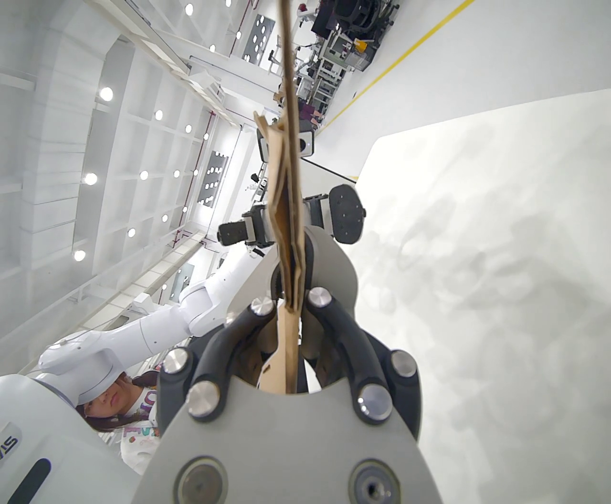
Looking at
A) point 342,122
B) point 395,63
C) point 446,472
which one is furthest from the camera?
point 342,122

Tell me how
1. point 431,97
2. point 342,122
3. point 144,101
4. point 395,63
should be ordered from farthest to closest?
point 144,101 → point 342,122 → point 395,63 → point 431,97

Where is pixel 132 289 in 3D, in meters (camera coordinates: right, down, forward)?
(-4.127, 1.267, 5.490)

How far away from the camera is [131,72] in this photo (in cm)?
381.6

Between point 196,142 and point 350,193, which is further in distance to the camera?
point 196,142

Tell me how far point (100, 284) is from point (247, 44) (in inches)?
271.85

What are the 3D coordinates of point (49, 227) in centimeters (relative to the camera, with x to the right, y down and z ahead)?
(-425.3, -17.5, 360.1)

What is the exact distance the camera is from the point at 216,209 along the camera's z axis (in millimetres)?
6715

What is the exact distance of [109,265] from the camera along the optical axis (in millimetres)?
4985

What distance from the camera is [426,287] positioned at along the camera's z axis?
0.284 meters

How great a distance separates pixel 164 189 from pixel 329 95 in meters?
4.699

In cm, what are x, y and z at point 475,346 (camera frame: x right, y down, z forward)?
(16.7, 10.2, 20.2)

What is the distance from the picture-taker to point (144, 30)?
10.519 feet

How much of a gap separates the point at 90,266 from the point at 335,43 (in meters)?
6.013

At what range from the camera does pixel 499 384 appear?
0.170 m

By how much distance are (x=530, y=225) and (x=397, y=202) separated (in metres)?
0.227

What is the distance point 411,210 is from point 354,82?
3.995 meters

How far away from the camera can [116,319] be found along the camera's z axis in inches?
188.93

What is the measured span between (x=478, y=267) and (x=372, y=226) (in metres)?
0.251

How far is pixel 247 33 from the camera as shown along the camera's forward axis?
564.7 centimetres

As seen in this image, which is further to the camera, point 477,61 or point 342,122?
point 342,122

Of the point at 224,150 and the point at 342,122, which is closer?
the point at 342,122

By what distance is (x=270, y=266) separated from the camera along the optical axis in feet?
0.350
